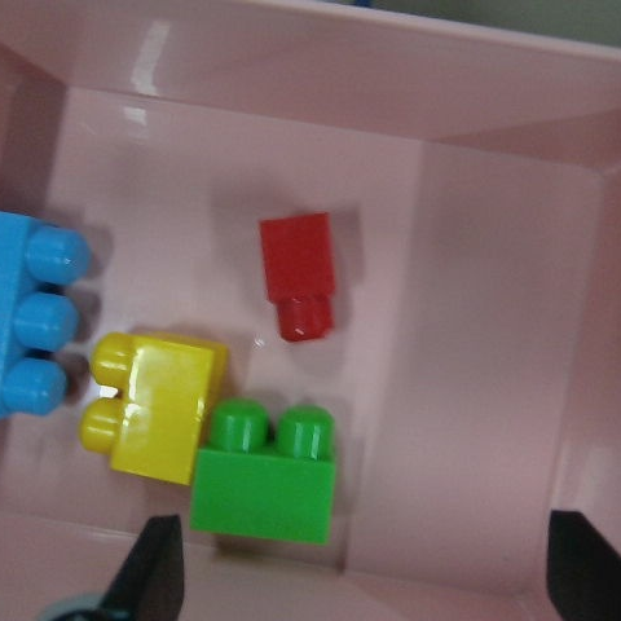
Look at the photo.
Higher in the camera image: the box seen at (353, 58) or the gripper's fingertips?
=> the box seen at (353, 58)
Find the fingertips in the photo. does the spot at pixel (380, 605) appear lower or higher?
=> lower
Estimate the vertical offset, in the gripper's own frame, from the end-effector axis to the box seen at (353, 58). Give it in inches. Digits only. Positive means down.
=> -5.7
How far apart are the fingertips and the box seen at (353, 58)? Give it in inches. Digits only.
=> 6.4
